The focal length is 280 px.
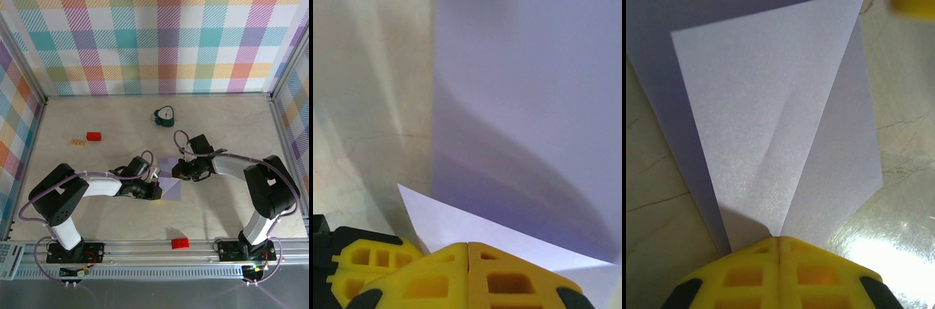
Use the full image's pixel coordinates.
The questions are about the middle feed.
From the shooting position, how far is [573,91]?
0.09 meters

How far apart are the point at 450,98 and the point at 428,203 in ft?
0.21

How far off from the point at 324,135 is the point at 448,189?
0.15 meters

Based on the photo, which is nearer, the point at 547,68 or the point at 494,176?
the point at 547,68

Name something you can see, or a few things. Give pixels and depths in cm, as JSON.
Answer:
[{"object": "sheet", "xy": [552, 88], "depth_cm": 9.5}]

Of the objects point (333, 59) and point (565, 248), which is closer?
point (565, 248)

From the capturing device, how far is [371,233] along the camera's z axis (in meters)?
0.16

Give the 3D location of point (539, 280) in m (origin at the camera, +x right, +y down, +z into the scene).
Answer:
(0.017, 0.030, 0.067)

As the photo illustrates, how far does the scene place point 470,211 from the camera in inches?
5.45

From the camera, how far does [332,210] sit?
0.903ft

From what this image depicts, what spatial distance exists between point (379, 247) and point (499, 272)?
107mm

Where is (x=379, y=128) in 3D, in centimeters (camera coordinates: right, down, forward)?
(-5.6, -1.6, 17.6)

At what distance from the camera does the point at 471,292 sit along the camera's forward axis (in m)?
0.06

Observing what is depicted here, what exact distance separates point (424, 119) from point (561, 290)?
0.10 metres

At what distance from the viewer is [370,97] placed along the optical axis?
0.572 feet

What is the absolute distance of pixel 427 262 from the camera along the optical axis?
77 millimetres

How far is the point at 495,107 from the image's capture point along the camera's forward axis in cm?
11.3

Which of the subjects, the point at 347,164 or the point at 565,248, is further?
the point at 347,164
